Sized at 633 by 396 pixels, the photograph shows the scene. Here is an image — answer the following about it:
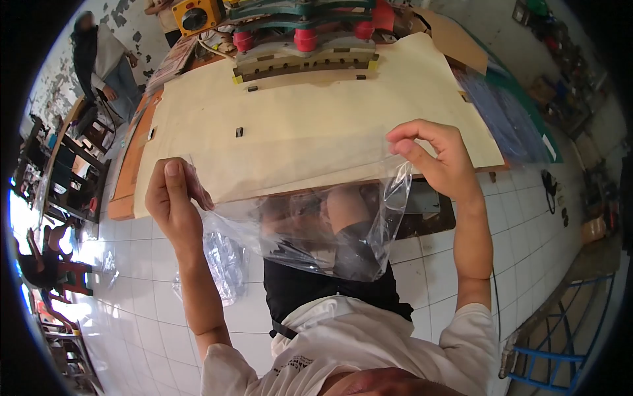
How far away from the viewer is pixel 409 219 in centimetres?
111.5

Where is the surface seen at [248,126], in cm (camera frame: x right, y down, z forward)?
(-15.7, -15.7, 37.4)

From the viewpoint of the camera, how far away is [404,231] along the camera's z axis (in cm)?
109.0

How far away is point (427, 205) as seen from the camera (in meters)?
1.094

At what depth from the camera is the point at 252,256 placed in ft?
3.891

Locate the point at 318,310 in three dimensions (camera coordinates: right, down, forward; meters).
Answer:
(-0.018, 0.266, 0.459)

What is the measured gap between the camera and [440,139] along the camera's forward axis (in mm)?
185

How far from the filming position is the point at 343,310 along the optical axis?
0.429m

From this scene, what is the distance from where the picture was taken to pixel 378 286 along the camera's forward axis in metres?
0.499

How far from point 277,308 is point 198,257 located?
0.371m

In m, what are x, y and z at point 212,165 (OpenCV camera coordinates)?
(-0.220, -0.075, 0.351)

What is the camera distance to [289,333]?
16.37 inches

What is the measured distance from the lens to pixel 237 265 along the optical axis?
107.8 cm
